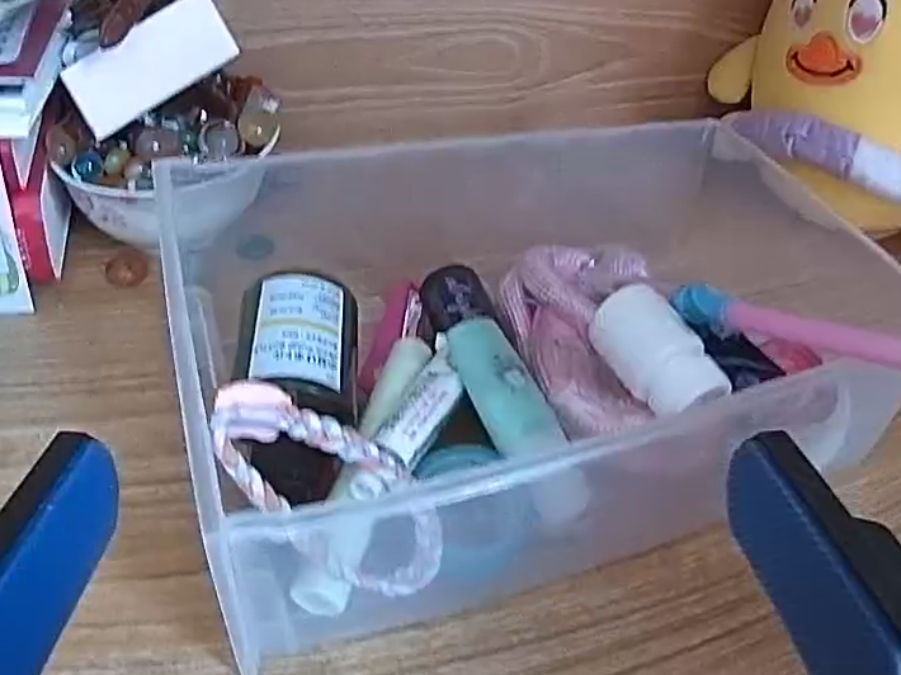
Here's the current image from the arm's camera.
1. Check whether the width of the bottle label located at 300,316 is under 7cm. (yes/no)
yes
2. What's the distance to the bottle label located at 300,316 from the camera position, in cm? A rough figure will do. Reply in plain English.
The photo places the bottle label located at 300,316 at a depth of 24cm.
